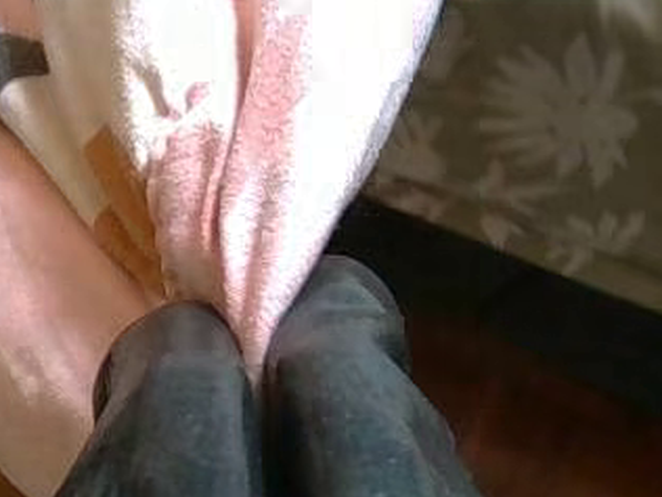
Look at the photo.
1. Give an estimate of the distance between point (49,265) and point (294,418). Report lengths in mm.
They're about 60 mm apart.
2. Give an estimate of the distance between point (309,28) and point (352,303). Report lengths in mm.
They're about 33 mm apart.
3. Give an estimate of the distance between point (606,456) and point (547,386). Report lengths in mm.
They're about 91 mm apart.
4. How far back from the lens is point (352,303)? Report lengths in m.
The depth is 0.082 m.
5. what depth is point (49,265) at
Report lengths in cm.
About 11.4 cm from the camera.
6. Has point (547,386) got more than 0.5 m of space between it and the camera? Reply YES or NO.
YES
